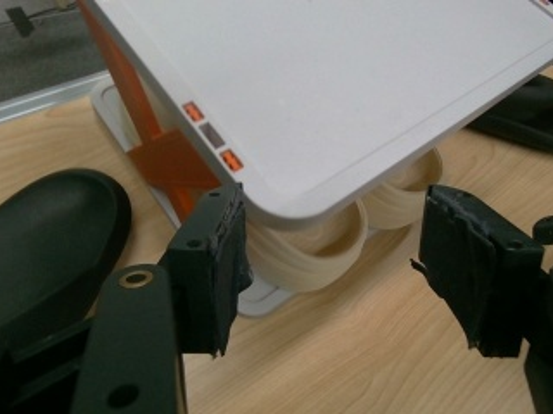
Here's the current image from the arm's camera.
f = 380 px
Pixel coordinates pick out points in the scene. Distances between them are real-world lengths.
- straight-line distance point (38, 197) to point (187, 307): 250 millimeters.
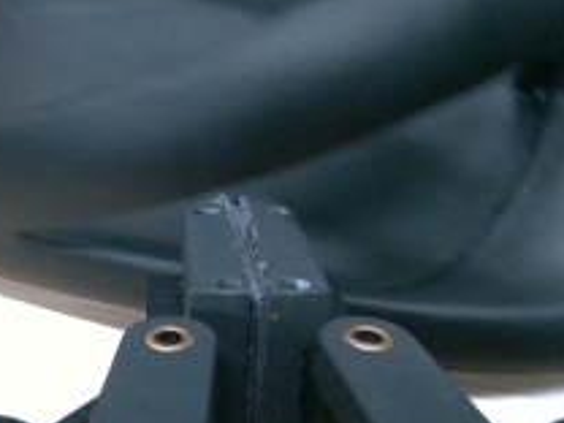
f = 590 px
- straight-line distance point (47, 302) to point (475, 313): 104 millimeters.
